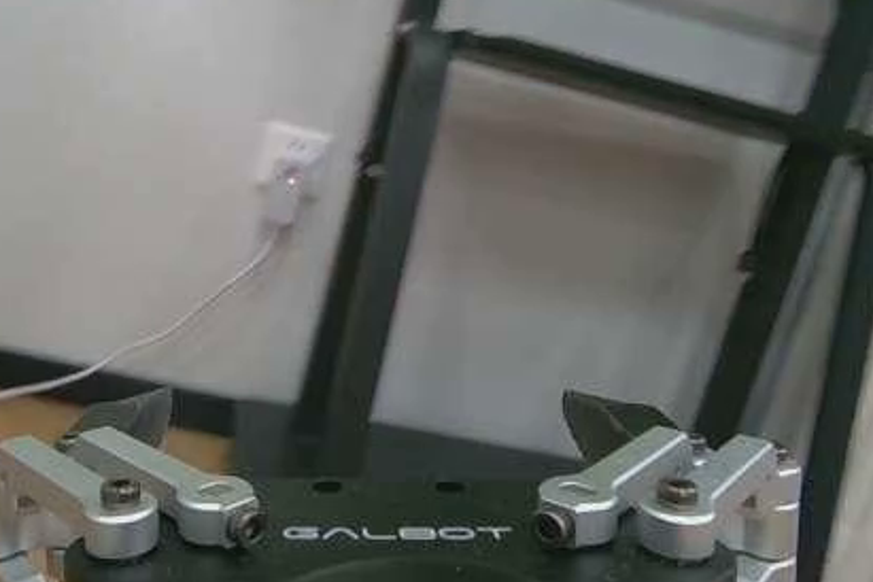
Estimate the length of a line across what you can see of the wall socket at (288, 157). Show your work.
True span ≈ 8.8 cm
Opposite edges: (260, 151), (326, 167)
Apparent span = sqrt((326 - 260)^2 + (167 - 151)^2) = 68 px
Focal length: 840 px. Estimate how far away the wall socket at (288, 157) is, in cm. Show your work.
Distance from the camera = focal length * true span / apparent span = 840 * 8.8 / 68 = 108.7 cm
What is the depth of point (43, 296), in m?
1.10
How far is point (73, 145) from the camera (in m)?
1.06
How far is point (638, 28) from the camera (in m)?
1.08
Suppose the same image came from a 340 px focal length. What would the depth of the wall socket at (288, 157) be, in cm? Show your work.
Distance from the camera = focal length * true span / apparent span = 340 * 8.8 / 68 = 44.0 cm
